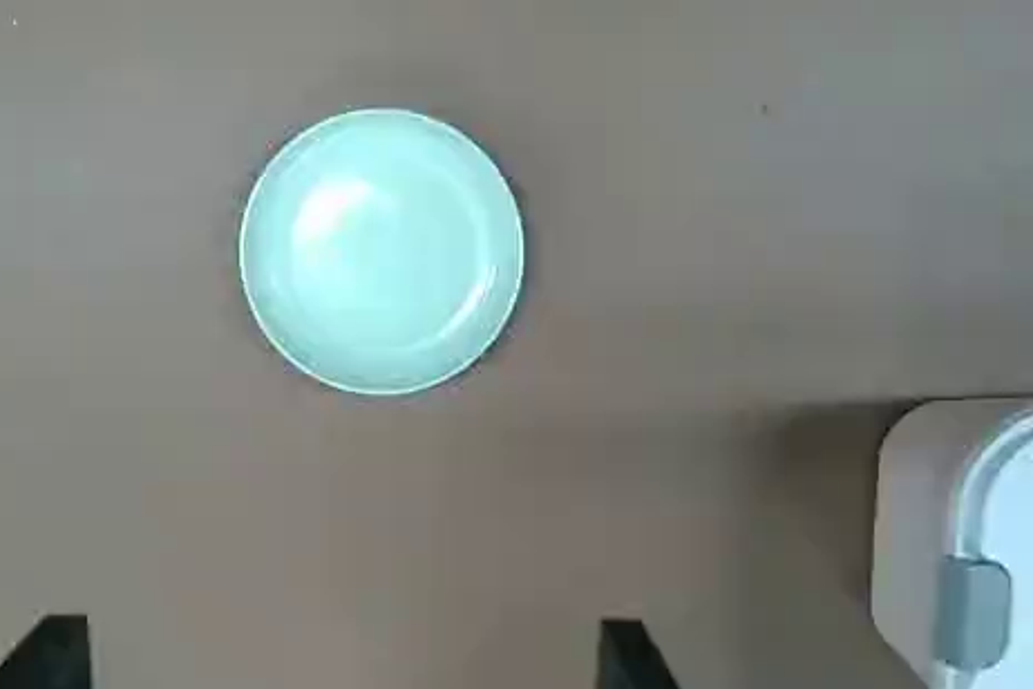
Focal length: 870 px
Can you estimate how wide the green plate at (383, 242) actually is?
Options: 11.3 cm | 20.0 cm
20.0 cm
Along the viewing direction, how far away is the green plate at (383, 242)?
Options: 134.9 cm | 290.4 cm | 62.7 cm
62.7 cm
